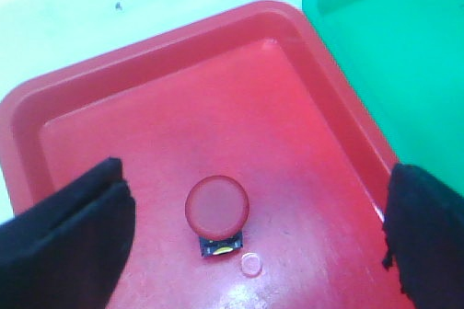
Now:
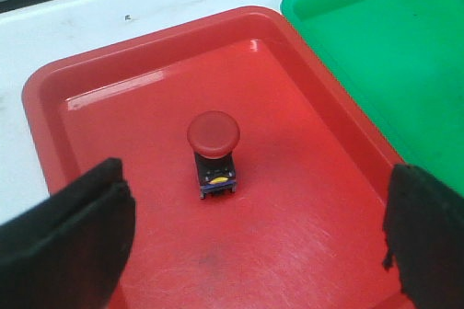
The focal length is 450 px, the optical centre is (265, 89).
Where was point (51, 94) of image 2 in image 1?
[26, 119]
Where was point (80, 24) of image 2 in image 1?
[61, 14]
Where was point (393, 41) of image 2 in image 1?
[433, 43]
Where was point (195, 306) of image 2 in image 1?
out of view
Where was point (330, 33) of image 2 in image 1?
[359, 30]
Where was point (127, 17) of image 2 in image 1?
[118, 5]
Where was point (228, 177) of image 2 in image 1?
[234, 248]
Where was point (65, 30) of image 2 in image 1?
[44, 23]
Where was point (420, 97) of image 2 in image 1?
[460, 120]
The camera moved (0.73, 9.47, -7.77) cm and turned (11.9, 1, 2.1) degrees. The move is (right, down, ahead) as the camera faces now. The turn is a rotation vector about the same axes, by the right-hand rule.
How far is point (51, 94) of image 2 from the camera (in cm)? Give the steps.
In image 1: (26, 119)
Lens distortion: small
With the camera's turn undone = (26, 119) rotated by (-11.9, -1, -2.1) degrees = (9, 226)
Shift in y = 226 - 94 = 132 px
Pixels from centre = 226 - 89 = 137 px
Depth = (focal length * move down - pixels from centre * move ahead) / shift = (450 * 9.47 - 137 * (-7.77)) / 132 = (4261.5 - (-1064.49)) / 132 = 5325.99 / 132 = 40.3 cm
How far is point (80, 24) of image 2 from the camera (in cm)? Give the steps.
In image 1: (61, 14)
Lens distortion: small
With the camera's turn undone = (61, 14) rotated by (-11.9, -1, -2.1) degrees = (53, 116)
Shift in y = 116 - 24 = 92 px
Pixels from centre = 116 - 89 = 27 px
Depth = (focal length * move down - pixels from centre * move ahead) / shift = (450 * 9.47 - 27 * (-7.77)) / 92 = (4261.5 - (-209.79)) / 92 = 4471.29 / 92 = 48.6 cm
